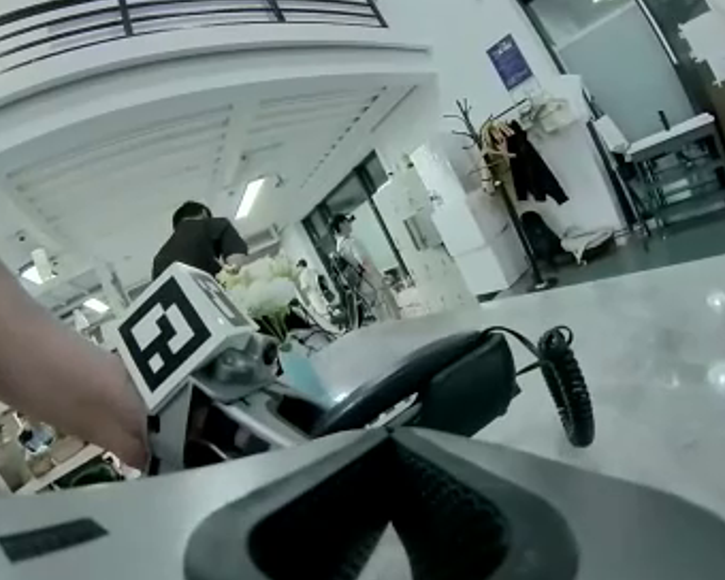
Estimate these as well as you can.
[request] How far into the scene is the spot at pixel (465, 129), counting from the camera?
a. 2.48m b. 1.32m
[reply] a. 2.48m
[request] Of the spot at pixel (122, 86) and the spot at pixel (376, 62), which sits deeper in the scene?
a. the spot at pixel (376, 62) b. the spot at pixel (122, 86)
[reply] a. the spot at pixel (376, 62)
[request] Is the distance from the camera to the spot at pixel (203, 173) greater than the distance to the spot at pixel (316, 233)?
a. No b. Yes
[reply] a. No
